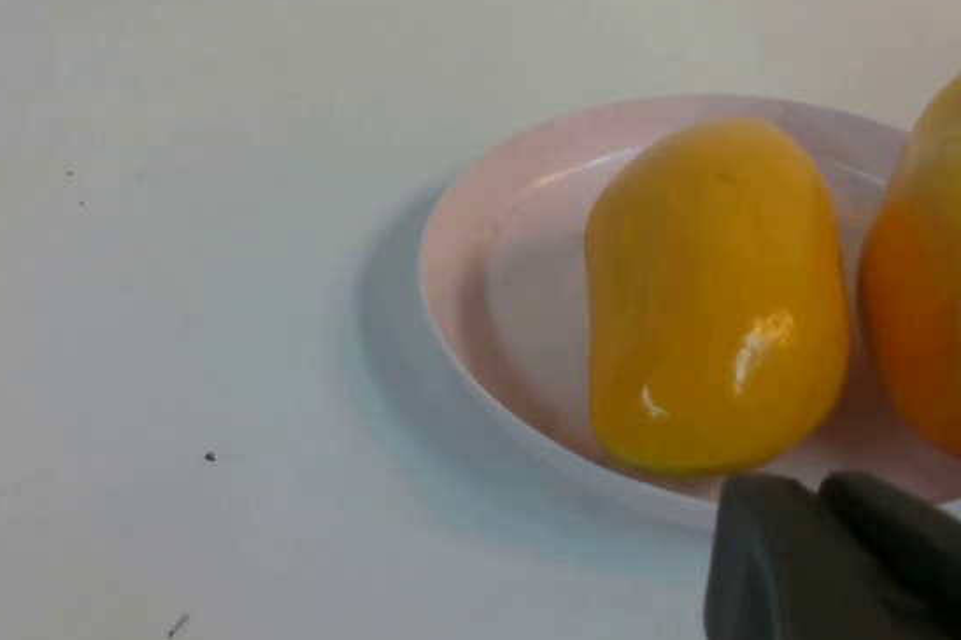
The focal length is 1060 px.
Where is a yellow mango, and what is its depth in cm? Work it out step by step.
Location: (712, 235)
Edges: (590, 301), (844, 291)
Size in pixels = √((844 - 590)² + (301 - 291)²) = 254 px
Real size ≈ 6.1 cm
Depth = focal length · real size / size in pixels = 1060 · 6.1 / 254 = 25.5 cm
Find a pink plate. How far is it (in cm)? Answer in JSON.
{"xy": [502, 283], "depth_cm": 33.5}
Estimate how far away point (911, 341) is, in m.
0.257
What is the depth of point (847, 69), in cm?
43.0
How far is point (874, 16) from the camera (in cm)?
46.3
